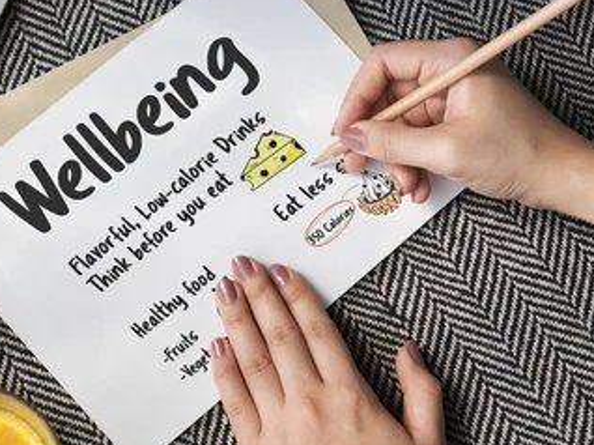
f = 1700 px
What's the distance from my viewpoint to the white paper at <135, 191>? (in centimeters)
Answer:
95.1 centimeters
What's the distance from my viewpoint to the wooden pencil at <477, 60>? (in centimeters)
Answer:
89.3 centimeters
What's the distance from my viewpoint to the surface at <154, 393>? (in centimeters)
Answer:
94.1 centimeters
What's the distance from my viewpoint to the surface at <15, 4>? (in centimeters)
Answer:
95.9 centimeters
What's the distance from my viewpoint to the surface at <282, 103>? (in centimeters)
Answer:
95.7 centimeters
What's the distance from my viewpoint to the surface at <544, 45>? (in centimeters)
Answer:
96.8 centimeters
